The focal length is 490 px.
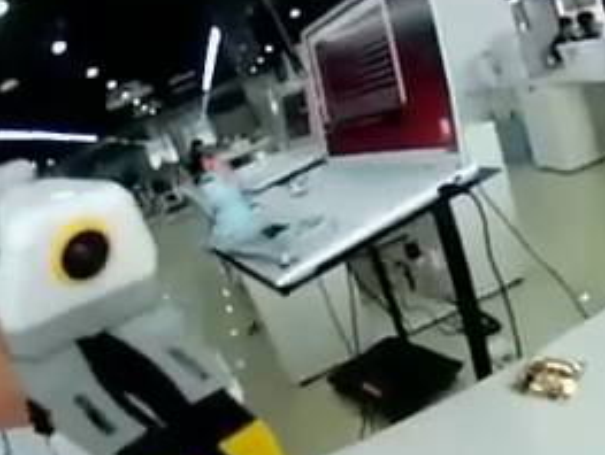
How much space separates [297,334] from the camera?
1940mm

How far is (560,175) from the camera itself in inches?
134.81

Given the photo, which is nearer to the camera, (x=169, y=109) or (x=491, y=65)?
(x=491, y=65)

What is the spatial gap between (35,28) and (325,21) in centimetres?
404.7

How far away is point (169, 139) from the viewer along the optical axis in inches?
208.75

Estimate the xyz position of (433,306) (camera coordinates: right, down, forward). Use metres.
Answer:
(0.590, 0.342, 2.091)

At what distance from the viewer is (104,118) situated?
524.1cm

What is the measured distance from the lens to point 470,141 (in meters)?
1.88

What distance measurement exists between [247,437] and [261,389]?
2026 mm

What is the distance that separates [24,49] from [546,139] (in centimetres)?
461.8

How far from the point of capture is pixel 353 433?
155.0cm

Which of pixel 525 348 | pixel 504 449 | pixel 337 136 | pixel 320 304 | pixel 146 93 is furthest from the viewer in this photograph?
pixel 146 93

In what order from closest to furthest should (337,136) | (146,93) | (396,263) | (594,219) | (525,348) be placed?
(337,136)
(525,348)
(396,263)
(594,219)
(146,93)

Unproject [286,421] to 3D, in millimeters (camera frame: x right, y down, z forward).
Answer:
(-60, 750, 1764)

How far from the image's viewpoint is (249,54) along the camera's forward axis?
5.19 m

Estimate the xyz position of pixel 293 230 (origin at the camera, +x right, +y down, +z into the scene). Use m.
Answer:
(-0.010, 0.004, 0.531)

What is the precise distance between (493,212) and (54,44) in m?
4.23

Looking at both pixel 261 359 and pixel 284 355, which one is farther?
pixel 261 359

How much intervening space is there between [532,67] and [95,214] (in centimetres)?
414.9

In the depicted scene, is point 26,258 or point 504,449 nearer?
point 26,258

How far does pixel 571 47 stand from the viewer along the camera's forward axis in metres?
2.99

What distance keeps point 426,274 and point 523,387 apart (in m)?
1.73

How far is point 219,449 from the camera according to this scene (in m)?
0.15
